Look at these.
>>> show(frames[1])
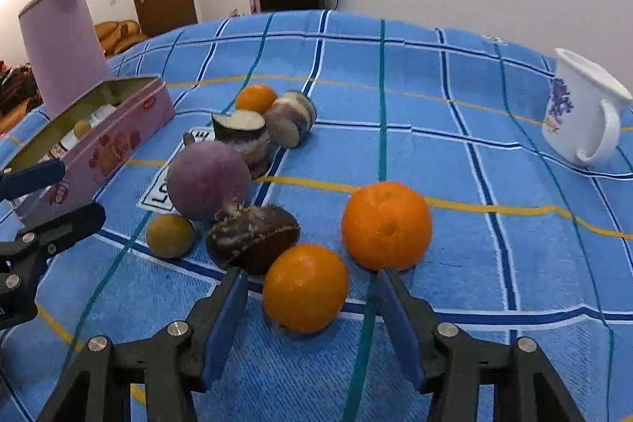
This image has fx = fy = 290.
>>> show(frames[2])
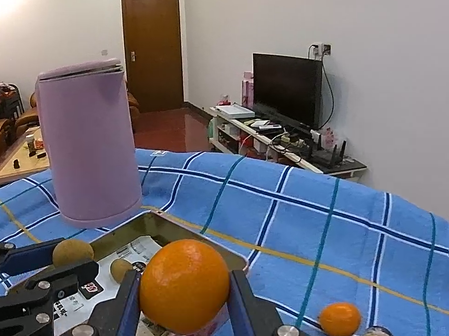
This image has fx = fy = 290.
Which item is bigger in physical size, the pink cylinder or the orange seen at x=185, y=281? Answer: The pink cylinder
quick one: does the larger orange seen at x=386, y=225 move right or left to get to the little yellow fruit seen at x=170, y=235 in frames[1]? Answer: Left
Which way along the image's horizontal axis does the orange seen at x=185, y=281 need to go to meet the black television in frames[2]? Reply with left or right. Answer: Right
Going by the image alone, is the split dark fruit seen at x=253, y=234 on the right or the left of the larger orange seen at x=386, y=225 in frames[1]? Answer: Left
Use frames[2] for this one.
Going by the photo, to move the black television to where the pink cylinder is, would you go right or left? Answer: Left
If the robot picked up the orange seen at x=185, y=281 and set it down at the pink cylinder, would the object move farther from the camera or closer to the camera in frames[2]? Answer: Farther
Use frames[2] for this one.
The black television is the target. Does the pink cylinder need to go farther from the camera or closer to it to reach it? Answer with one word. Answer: Farther
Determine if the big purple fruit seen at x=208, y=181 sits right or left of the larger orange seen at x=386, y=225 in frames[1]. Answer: Left
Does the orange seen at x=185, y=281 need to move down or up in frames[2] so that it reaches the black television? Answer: Up
